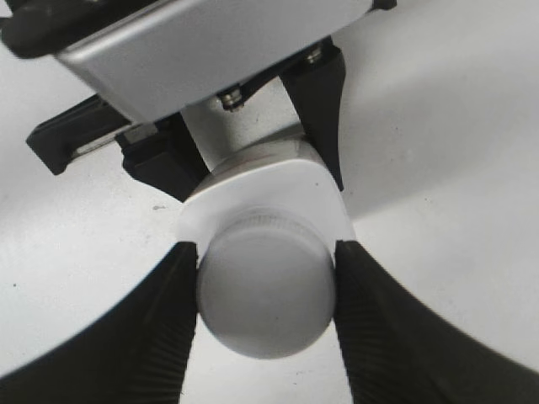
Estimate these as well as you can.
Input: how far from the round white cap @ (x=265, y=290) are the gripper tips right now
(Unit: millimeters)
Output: 17 mm
